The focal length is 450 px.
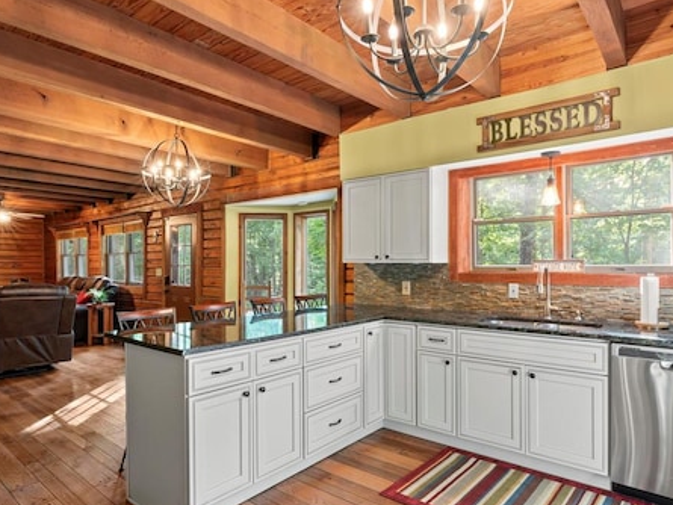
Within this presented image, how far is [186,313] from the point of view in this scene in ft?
21.8

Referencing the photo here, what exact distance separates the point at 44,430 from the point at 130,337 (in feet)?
6.21

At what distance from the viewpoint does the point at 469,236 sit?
380 cm

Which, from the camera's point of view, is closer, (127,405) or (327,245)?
(127,405)

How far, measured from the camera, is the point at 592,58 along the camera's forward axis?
3.06 meters

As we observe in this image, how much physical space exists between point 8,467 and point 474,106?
4.20 meters

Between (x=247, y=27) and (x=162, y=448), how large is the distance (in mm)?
2284

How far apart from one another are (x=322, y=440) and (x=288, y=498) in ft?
1.62

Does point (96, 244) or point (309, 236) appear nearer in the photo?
point (309, 236)

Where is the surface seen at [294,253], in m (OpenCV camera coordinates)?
(-0.58, 0.02, 6.34)

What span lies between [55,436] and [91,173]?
400 cm

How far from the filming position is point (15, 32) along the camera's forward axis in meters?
2.92

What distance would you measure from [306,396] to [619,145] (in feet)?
8.93

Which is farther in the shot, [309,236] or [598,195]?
[309,236]

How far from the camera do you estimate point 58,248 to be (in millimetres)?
11139

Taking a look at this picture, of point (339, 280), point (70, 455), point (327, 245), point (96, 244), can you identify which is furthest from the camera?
point (96, 244)

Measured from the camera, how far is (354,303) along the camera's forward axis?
446 cm

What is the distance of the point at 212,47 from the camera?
127 inches

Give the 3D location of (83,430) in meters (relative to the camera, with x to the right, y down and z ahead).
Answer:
(-2.02, 1.43, 3.63)

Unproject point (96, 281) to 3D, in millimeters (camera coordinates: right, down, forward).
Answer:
(-4496, 570, 8582)

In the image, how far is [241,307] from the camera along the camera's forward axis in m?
6.08

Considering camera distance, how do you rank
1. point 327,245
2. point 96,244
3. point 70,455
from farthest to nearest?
point 96,244
point 327,245
point 70,455

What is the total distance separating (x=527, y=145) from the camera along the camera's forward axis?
327 centimetres
